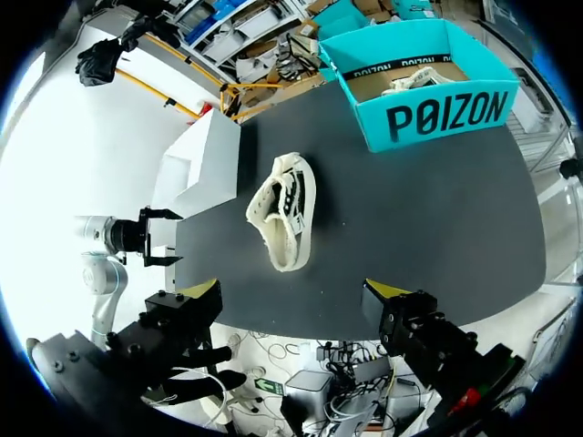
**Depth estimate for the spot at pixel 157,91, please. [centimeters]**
It's 90.2 cm away.

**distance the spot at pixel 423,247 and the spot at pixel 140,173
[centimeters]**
About 185.0 cm.

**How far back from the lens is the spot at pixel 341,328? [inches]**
The camera is 12.9 in from the spot at pixel 341,328.

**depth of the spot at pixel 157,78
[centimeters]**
It's about 124.4 cm away.

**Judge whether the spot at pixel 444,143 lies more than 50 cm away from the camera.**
nope

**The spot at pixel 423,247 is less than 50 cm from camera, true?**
yep

